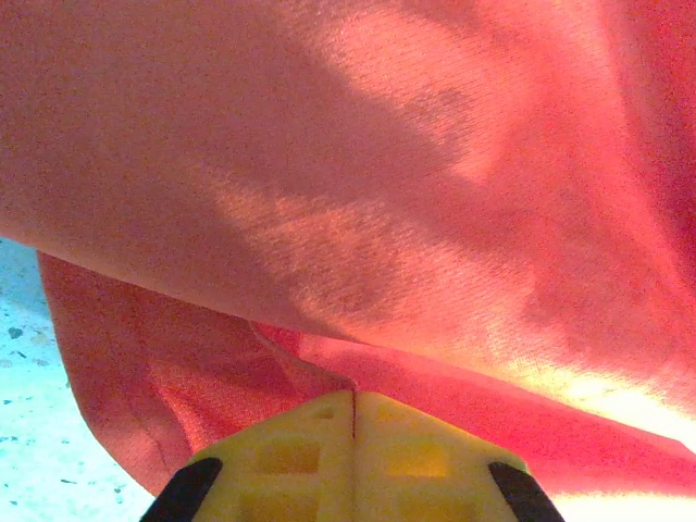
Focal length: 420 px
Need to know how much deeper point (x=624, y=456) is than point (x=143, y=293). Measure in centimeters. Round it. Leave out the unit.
4

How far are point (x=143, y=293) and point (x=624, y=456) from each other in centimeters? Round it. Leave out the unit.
16

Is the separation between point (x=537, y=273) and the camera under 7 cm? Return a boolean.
false

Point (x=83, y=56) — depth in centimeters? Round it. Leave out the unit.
8

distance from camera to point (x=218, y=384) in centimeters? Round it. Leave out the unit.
10

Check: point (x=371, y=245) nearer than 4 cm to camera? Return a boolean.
false

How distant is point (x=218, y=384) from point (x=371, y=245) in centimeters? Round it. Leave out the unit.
5

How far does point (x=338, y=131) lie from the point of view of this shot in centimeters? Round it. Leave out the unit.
8

